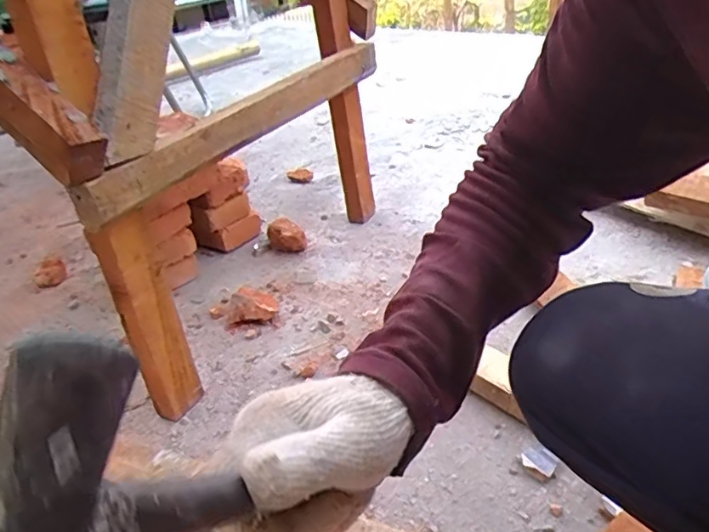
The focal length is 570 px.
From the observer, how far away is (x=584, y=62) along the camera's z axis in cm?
31.8

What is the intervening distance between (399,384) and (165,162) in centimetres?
43.0

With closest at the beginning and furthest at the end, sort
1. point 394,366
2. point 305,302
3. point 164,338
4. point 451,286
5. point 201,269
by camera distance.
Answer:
point 394,366 → point 451,286 → point 164,338 → point 305,302 → point 201,269

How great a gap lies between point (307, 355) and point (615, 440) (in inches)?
21.27

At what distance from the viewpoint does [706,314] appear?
0.330 meters

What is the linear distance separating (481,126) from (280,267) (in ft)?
2.528

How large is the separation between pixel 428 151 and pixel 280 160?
39.9 cm

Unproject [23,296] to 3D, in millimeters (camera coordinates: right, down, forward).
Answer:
(-613, 56, 1050)

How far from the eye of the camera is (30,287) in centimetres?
106.3

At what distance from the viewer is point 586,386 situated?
13.37 inches

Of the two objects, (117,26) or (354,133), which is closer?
(117,26)

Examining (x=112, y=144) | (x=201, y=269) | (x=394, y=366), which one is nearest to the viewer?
(x=394, y=366)

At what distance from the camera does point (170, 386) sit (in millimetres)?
715

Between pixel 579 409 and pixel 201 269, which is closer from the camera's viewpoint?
pixel 579 409

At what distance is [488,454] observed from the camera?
0.635 meters

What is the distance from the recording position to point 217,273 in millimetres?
1056

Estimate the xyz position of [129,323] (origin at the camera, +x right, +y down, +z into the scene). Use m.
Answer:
(-0.269, 0.069, 0.678)

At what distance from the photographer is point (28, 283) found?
107.1cm

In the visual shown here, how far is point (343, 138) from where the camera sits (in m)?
1.091

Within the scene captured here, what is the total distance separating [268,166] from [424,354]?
1235mm

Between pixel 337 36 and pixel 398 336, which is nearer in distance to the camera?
pixel 398 336

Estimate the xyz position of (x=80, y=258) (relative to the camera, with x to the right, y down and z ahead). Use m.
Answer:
(-0.563, -0.015, 1.164)

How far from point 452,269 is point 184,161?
0.405 m
